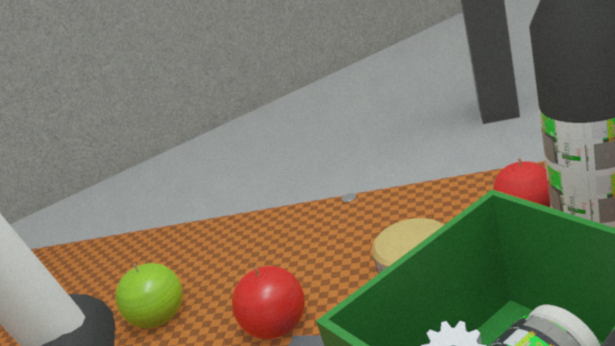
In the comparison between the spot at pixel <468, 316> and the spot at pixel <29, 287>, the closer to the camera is the spot at pixel <29, 287>.
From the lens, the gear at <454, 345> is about 18 inches away.
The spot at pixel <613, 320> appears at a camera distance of 21 inches.
